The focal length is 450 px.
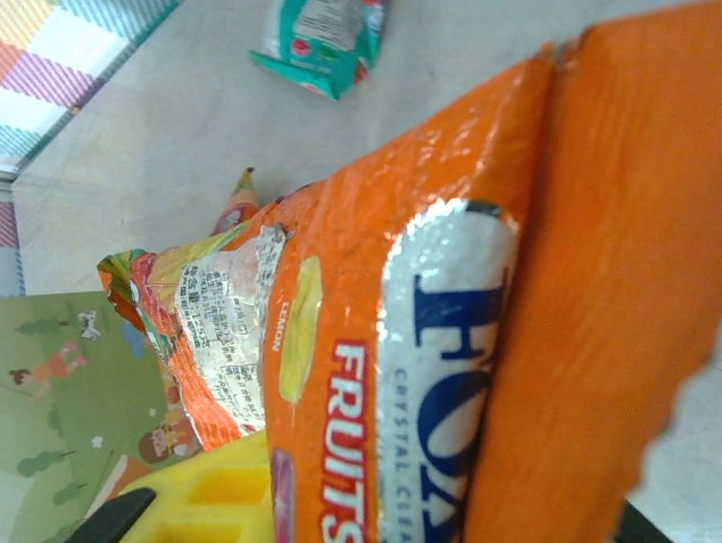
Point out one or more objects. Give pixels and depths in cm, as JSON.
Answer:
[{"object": "teal packet", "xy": [321, 32], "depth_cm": 33.4}]

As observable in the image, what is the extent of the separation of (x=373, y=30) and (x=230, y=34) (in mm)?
189

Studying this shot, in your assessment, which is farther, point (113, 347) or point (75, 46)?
point (75, 46)

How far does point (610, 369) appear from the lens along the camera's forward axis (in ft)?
0.152

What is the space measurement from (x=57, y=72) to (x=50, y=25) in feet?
0.278

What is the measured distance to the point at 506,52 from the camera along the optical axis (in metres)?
0.298

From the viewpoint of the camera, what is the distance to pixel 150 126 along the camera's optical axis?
523mm

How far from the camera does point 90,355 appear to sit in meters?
0.350

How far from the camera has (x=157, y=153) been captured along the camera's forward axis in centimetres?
51.5

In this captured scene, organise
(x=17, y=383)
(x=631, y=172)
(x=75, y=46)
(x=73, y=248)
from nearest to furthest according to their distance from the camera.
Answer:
1. (x=631, y=172)
2. (x=17, y=383)
3. (x=75, y=46)
4. (x=73, y=248)

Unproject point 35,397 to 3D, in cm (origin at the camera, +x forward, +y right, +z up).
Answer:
(30.8, -22.9, -8.9)

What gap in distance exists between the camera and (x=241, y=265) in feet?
0.304

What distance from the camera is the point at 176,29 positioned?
49.6 centimetres

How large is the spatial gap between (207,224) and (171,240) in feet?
0.211

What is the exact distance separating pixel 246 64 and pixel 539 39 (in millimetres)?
276

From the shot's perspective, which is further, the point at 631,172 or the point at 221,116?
the point at 221,116

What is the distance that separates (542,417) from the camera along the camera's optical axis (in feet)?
0.159

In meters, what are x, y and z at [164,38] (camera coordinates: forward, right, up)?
(0.509, -0.227, 0.269)
